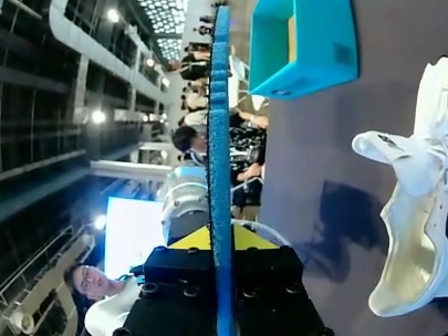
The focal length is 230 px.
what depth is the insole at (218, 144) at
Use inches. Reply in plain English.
From the viewpoint of this photo, the insole at (218, 144) is 3.2 inches away.

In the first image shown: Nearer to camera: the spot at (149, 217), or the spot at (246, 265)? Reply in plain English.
Of the spot at (149, 217) and the spot at (246, 265), the one in front from the camera's view is the spot at (246, 265).

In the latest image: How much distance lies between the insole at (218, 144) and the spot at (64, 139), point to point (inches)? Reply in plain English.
The estimated distance from the spot at (64, 139) to the insole at (218, 144) is 261.6 inches.

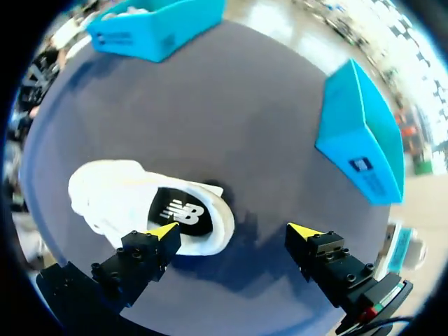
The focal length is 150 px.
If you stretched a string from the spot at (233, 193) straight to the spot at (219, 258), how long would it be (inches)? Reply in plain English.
The distance separating the spot at (233, 193) and the spot at (219, 258) is roughly 4.7 inches.

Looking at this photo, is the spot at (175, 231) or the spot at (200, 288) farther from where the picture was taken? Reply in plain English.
Between the spot at (175, 231) and the spot at (200, 288), the more distant from the lens is the spot at (200, 288).

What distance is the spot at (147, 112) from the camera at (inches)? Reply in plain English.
The distance between the lens and the spot at (147, 112) is 8.9 inches.

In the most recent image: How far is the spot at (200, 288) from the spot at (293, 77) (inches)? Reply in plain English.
As the crow flies, the spot at (200, 288) to the spot at (293, 77) is 21.1 inches.

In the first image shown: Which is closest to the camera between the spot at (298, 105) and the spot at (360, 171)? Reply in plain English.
Of the spot at (360, 171) and the spot at (298, 105), the one nearer the lens is the spot at (360, 171).

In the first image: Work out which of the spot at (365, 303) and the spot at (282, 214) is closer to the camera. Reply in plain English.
When the spot at (365, 303) and the spot at (282, 214) are compared by distance to the camera, the closer is the spot at (365, 303).

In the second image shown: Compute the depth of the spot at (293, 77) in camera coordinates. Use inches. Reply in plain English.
The distance between the lens and the spot at (293, 77) is 12.5 inches.

